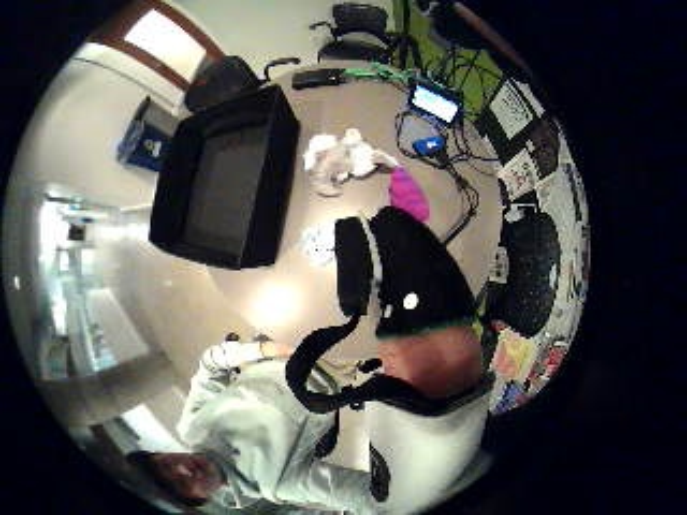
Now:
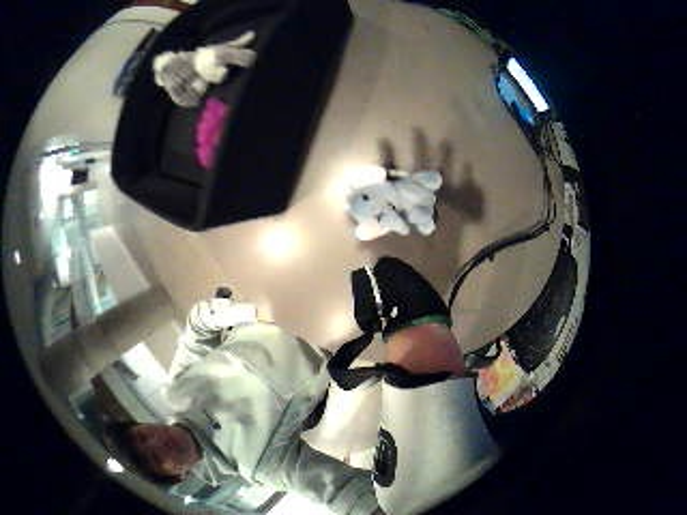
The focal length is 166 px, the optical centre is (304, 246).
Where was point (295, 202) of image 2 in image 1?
[281, 253]
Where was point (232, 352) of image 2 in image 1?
[245, 388]
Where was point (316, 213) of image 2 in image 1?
[297, 261]
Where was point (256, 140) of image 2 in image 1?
[258, 228]
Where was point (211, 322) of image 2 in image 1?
[222, 361]
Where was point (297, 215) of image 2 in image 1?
[284, 264]
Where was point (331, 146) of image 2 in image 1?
[295, 222]
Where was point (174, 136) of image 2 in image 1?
[195, 216]
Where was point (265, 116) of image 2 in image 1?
[261, 217]
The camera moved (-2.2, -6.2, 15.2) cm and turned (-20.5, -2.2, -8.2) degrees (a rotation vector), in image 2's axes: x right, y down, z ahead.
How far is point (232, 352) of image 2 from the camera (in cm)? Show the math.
In image 1: (245, 388)
Lens distortion: too large to triangulate
Estimated depth ≈ 40.4 cm
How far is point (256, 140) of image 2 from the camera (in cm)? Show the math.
In image 1: (258, 228)
Lens distortion: too large to triangulate
Estimated depth ≈ 10.9 cm
